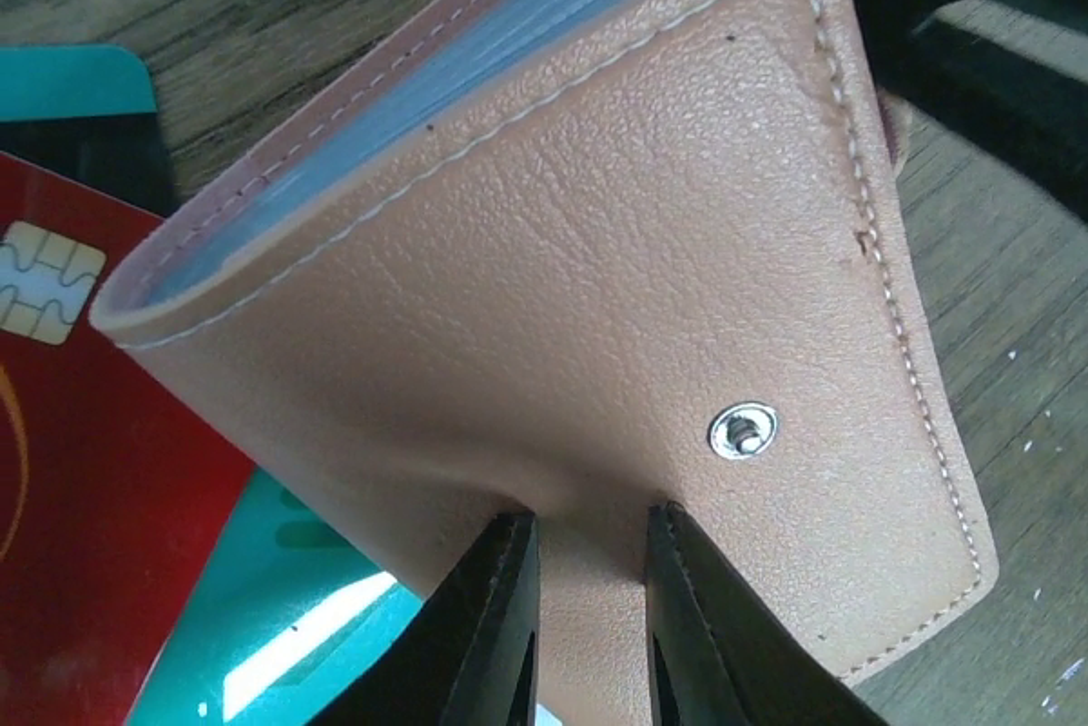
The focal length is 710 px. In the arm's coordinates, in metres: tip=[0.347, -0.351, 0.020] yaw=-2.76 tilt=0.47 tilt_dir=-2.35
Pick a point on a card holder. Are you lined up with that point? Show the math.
Card holder: pixel (642, 236)
Spot straight below the gripper: (592, 555)
Gap right in the picture ≈ -0.001 m
Gap up in the picture ≈ 0.046 m
Picture right, in the arm's axes = (cos(yaw), sin(yaw)) = (cos(-2.76), sin(-2.76)) = (-0.928, -0.372)
Picture up, in the arm's axes = (-sin(yaw), cos(yaw)) = (0.372, -0.928)
Move = gap right × picture right + gap up × picture up = -0.001 × (-0.928, -0.372) + 0.046 × (0.372, -0.928) = (0.018, -0.042) m
Goal = tip + move = (0.347, -0.351) + (0.018, -0.042) = (0.365, -0.393) m
Distance to move = √(0.018² + (-0.042)²) = 0.046 m
Lined up (within 0.02 m)? 0.046 ≥ 0.02, so no
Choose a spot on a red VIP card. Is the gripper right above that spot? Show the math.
Red VIP card: pixel (118, 485)
Spot straight below the gripper: (592, 555)
Gap right in the picture ≈ -0.053 m
Gap up in the picture ≈ 0.017 m
Picture right, in the arm's axes = (cos(yaw), sin(yaw)) = (cos(-2.76), sin(-2.76)) = (-0.928, -0.372)
Picture up, in the arm's axes = (-sin(yaw), cos(yaw)) = (0.372, -0.928)
Move = gap right × picture right + gap up × picture up = -0.053 × (-0.928, -0.372) + 0.017 × (0.372, -0.928) = (0.056, 0.004) m
Goal = tip + move = (0.347, -0.351) + (0.056, 0.004) = (0.403, -0.347) m
Distance to move = √(0.056² + 0.004²) = 0.056 m
Lined up (within 0.02 m)? 0.056 ≥ 0.02, so no
